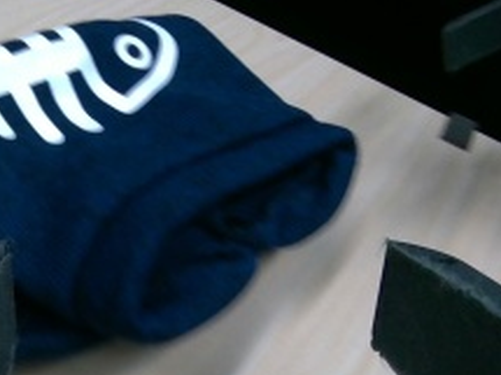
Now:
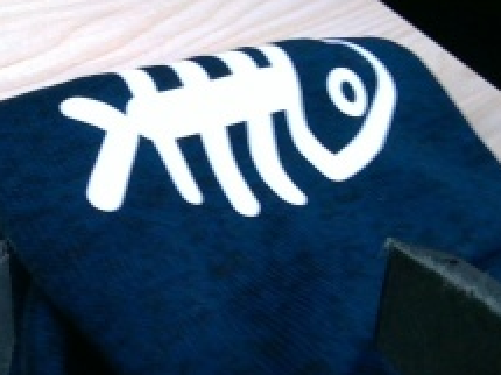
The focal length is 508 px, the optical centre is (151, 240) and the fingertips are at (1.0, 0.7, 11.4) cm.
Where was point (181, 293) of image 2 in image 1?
out of view
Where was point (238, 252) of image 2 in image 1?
[42, 163]
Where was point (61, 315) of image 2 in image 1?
out of view
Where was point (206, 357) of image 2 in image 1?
[9, 220]
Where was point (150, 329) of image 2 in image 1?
out of view
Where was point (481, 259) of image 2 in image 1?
[233, 143]
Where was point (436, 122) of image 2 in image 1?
[213, 64]
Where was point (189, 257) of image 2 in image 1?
[1, 169]
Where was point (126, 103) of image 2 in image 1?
out of view
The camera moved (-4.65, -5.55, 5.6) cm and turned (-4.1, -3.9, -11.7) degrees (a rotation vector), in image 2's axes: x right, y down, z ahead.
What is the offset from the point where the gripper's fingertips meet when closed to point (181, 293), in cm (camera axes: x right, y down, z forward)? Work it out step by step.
Same point in image 1: out of view, so can't triangulate
Depth by eye ~ 12.7 cm
Right of the camera = (x - centre x) * depth / focal length = (181 - 151) * 12.7 / 508 = 0.8 cm
Down from the camera = (y - centre y) * depth / focal length = (293 - 240) * 12.7 / 508 = 1.3 cm
From the fingertips = (right, down, depth) - fingertips = (0.8, 1.3, 12.7) - (1.0, 0.7, 11.4) = (-0.2, 0.6, 1.3) cm
Is that point where the fingertips would close? maybe
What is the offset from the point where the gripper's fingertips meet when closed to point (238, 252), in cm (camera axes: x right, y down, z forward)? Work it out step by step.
Same point in image 1: (42, 163)
Lens distortion: small
Without the rotation = (42, 163) rotated by (4.1, 3.9, 11.7) degrees = (98, 109)
Disparity in y = 109 - 252 = -143 px
Pixels from centre = 109 - 240 = -131 px
Depth = (focal length * move down - pixels from centre * move ahead) / disparity = (508 * (-5.55) - (-131) * 5.6) / (-143) = (-2819.4 - (-733.6)) / (-143) = -2085.8 / (-143) = 14.6 cm
Right of the camera = (x - centre x) * depth / focal length = (238 - 151) * 14.6 / 508 = 2.5 cm
Down from the camera = (y - centre y) * depth / focal length = (252 - 240) * 14.6 / 508 = 0.3 cm
From the fingertips = (right, down, depth) - fingertips = (2.5, 0.3, 14.6) - (1.0, 0.7, 11.4) = (1.5, -0.4, 3.2) cm
Is that point where the fingertips would close? no
